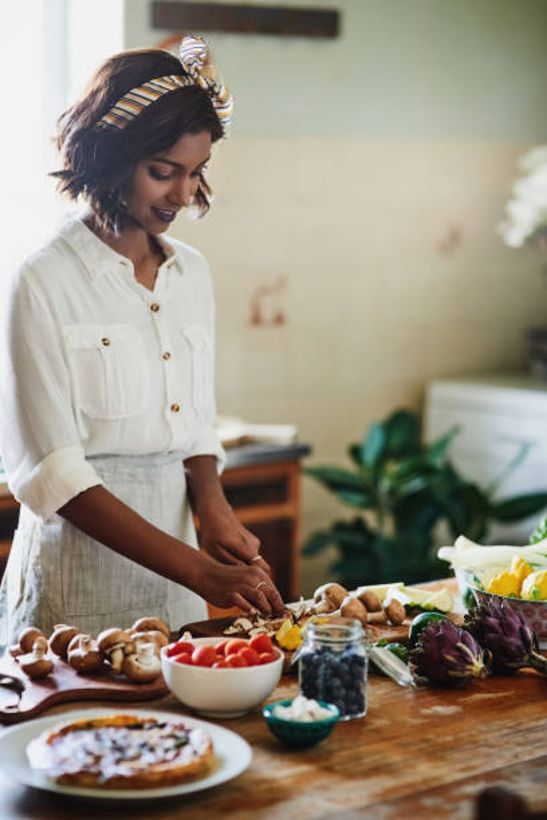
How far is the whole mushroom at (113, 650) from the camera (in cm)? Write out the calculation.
Edges: (116, 628), (116, 673)
Real size ≈ 6.2 cm
Apparent size = 673 - 628 = 45 px
Focal length ≈ 1180 px
Distance = focal length × real size / apparent size = 1180 × 6.2 / 45 = 162.6 cm
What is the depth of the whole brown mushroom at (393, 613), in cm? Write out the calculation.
Edges: (394, 598), (394, 625)
Real size ≈ 4.4 cm
Apparent size = 625 - 598 = 27 px
Distance = focal length × real size / apparent size = 1180 × 4.4 / 27 = 192.3 cm
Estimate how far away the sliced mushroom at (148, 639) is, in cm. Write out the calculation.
Edges: (133, 632), (167, 644)
Real size ≈ 5.1 cm
Apparent size = √((167 - 133)² + (644 - 632)²) = 36 px
Distance = focal length × real size / apparent size = 1180 × 5.1 / 36 = 167.2 cm
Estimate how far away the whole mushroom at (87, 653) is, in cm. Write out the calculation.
Edges: (84, 634), (84, 674)
Real size ≈ 5.6 cm
Apparent size = 674 - 634 = 40 px
Distance = focal length × real size / apparent size = 1180 × 5.6 / 40 = 165.2 cm
